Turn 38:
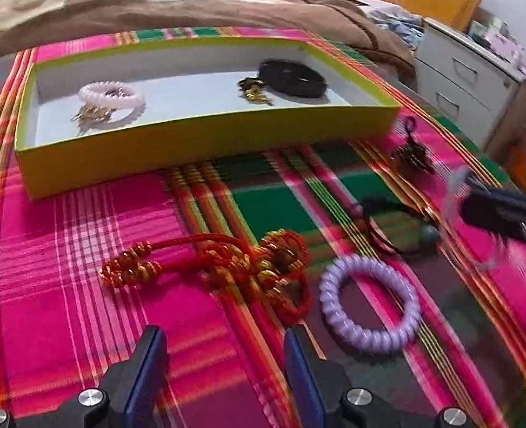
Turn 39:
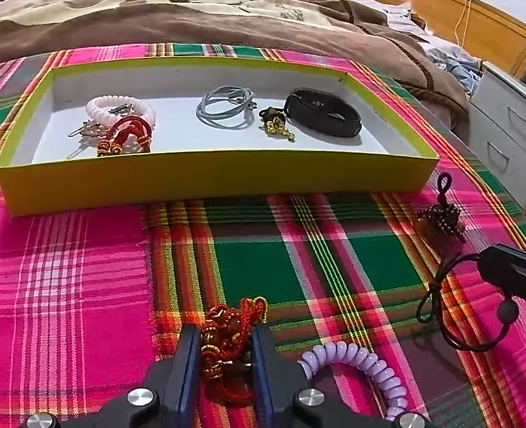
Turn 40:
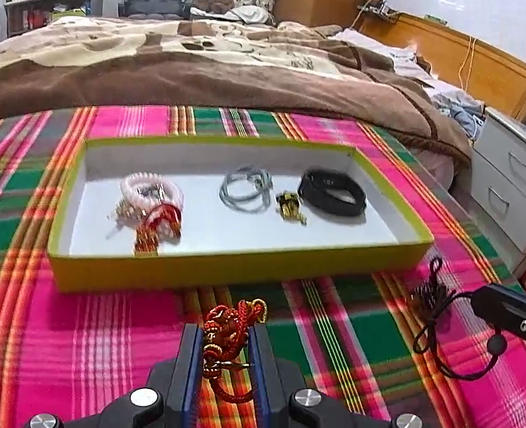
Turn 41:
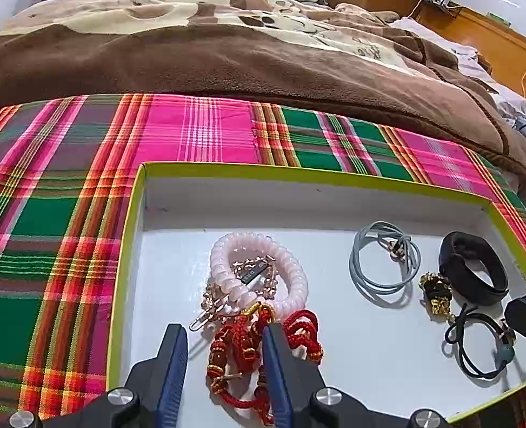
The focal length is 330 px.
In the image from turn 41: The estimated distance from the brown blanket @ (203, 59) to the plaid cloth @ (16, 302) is 0.568 m.
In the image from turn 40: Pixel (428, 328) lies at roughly 0.213 m from the camera.
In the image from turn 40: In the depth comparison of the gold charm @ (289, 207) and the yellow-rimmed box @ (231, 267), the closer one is the yellow-rimmed box.
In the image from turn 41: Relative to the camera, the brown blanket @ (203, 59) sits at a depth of 0.582 m.
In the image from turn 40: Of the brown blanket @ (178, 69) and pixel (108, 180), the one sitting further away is the brown blanket @ (178, 69).
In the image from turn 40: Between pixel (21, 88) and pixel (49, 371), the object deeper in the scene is pixel (21, 88).
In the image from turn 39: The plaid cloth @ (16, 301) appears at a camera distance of 0.112 m.
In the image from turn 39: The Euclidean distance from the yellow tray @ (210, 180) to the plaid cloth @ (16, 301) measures 0.113 m.
